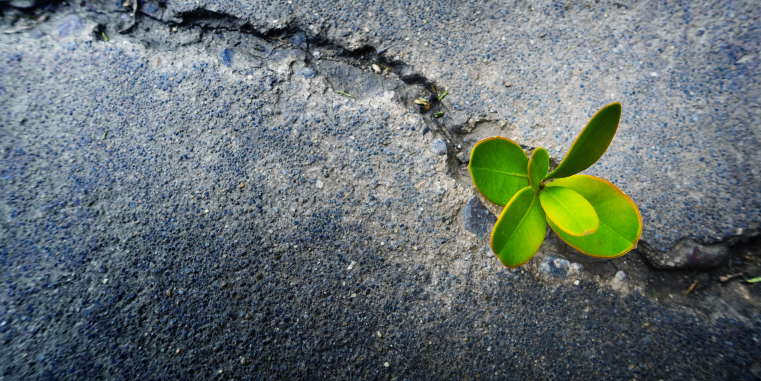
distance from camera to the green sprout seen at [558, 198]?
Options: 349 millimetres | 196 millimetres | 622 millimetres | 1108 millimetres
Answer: 196 millimetres
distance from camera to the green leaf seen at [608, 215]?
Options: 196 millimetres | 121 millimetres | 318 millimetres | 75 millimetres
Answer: 196 millimetres
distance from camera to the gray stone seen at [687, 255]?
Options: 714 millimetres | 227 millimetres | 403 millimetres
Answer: 227 millimetres
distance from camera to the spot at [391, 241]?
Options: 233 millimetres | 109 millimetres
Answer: 233 millimetres
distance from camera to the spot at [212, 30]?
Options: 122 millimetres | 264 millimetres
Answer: 264 millimetres
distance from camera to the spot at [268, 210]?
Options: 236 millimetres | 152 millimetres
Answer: 236 millimetres
